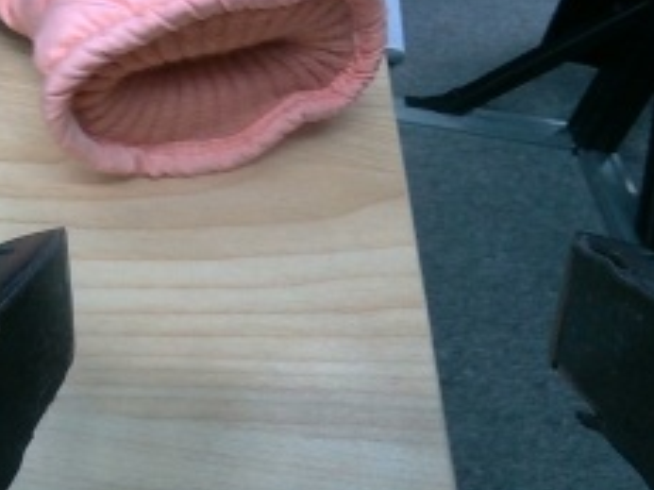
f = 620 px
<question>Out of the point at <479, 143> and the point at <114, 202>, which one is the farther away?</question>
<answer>That's the point at <479, 143>.</answer>
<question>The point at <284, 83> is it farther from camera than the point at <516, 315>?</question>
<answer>no</answer>
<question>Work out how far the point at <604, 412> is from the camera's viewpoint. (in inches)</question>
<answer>Approximately 3.5 in.</answer>
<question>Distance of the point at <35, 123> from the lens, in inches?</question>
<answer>Somewhere near 6.9 in.</answer>
